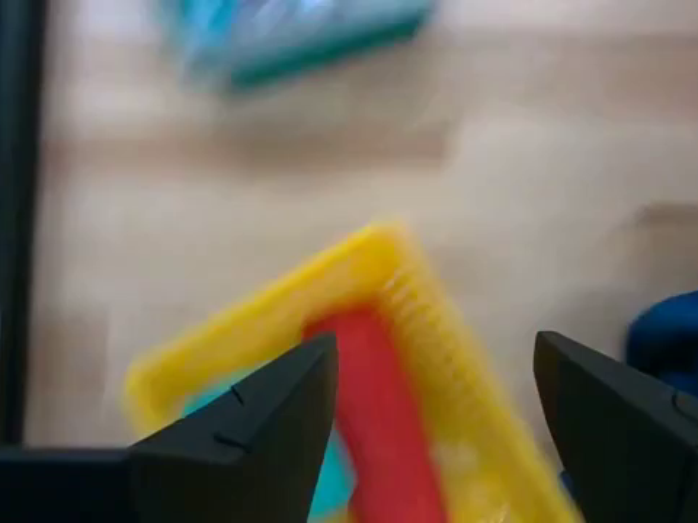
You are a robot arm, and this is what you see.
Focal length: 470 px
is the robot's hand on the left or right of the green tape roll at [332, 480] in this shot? right
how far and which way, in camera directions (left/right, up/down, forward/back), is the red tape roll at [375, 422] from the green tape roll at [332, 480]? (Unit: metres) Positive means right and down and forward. 0.015, -0.017, 0.012
